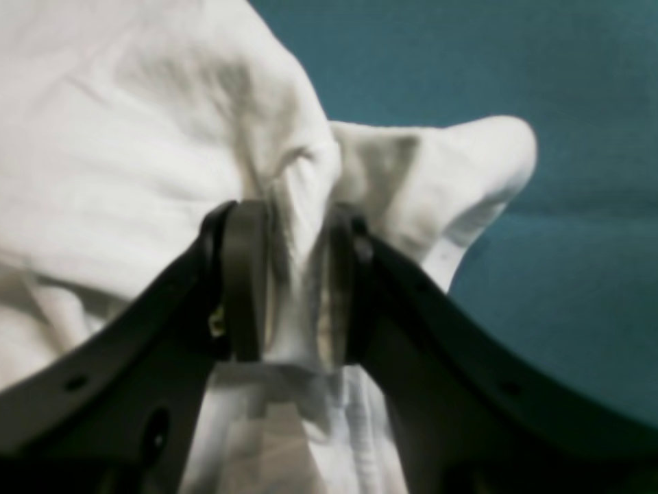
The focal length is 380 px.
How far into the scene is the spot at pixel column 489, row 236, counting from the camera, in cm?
The depth is 14.1 cm.

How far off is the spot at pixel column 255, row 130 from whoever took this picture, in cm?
Roughly 12.3 cm from the viewpoint.

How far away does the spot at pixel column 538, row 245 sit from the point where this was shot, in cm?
Estimated at 14.0 cm.

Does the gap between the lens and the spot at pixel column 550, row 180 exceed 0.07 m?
Yes

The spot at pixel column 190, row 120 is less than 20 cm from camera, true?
Yes

